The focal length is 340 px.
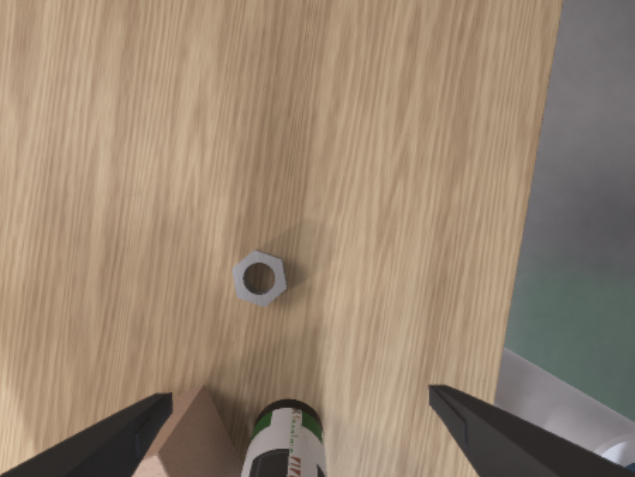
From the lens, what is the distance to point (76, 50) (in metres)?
0.272

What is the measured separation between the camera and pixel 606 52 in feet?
3.768

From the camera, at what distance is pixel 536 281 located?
45.46 inches

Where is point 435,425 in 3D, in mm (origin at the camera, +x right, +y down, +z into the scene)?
(97, 155, 287)

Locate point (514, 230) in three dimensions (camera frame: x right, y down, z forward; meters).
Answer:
(0.159, -0.006, 0.286)

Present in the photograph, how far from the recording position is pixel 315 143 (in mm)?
279

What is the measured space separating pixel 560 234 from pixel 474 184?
1.094 metres

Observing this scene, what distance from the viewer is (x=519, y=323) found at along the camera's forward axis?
3.791ft

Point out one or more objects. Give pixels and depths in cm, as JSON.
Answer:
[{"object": "nut", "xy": [249, 288], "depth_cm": 26.6}]

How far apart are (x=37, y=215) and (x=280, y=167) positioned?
203mm

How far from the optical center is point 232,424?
0.922 feet

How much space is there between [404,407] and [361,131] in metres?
0.228

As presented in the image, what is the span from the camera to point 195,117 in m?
0.276

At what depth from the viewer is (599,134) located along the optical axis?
1153 millimetres

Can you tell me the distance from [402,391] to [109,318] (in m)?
0.250
